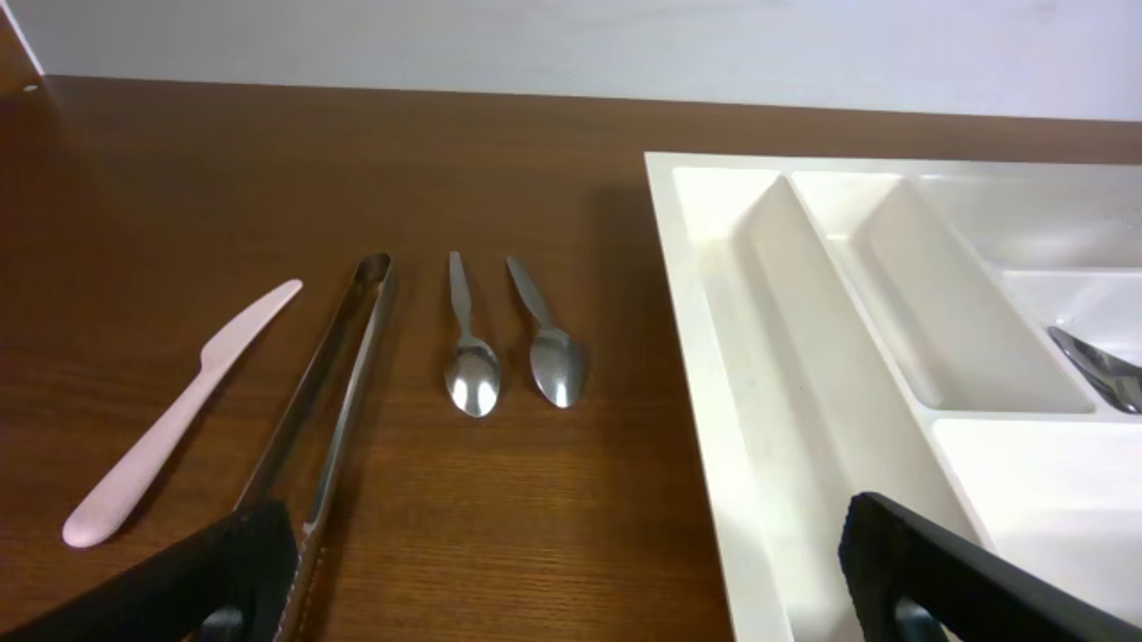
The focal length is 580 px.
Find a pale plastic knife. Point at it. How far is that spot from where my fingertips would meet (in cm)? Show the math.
Where the fingertips would meet: at (567, 527), depth: about 9.5 cm
Pale plastic knife: at (97, 518), depth: about 23.6 cm
Forward = object depth - fingertip depth = 23.6 - 9.5 = 14.1 cm
Right of the fingertips: about -19.5 cm
Down from the fingertips: about 4.7 cm
Straight-line distance = sqrt(forward^2 + right^2 + down^2) = sqrt(14.1^2 + (-19.5)^2 + 4.7^2) = 24.5 cm
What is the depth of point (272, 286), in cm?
35.4
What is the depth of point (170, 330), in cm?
32.3
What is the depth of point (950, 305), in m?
0.33
